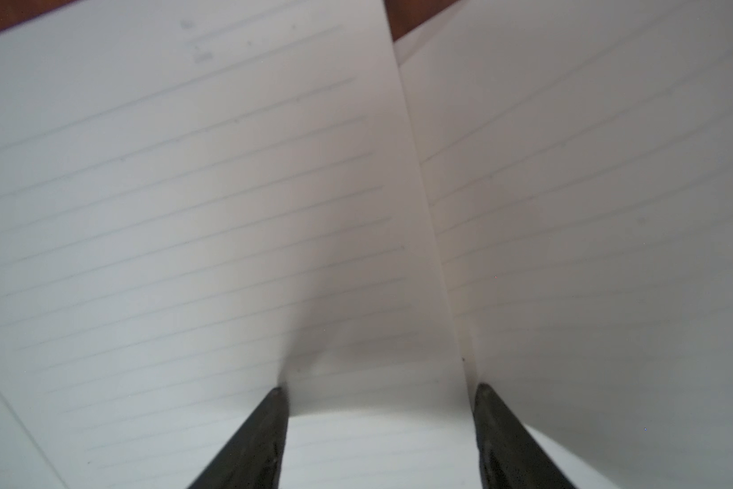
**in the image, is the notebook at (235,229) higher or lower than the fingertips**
The notebook at (235,229) is higher in the image.

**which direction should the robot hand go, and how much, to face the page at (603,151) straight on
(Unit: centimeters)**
5.4 cm to the right and 7.2 cm up in the gripper frame.

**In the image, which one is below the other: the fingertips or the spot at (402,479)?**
The spot at (402,479) appears below the fingertips in the image.

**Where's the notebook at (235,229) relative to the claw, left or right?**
Left, as far as I can tell.

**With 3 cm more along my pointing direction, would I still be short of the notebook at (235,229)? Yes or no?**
No.

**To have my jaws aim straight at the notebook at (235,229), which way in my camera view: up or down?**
I'd say up.

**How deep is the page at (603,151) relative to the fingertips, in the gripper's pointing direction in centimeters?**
1.4 cm in the pointing direction.

